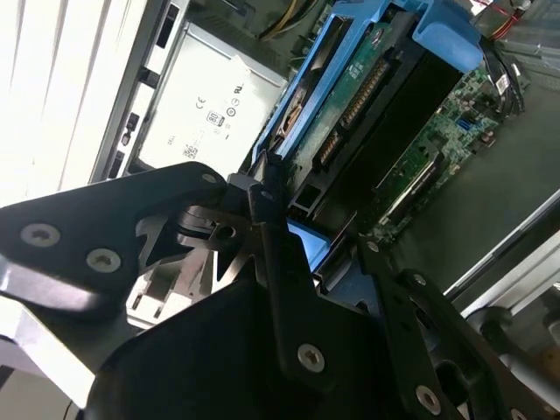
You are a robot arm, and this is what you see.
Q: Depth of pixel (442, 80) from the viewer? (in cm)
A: 11 centimetres
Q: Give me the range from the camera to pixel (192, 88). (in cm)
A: 25 centimetres
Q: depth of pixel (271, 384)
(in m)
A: 0.06 metres
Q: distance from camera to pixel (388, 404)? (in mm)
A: 68 millimetres
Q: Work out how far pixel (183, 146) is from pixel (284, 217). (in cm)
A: 18 centimetres
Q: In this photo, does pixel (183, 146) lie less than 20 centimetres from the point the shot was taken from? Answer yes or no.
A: No
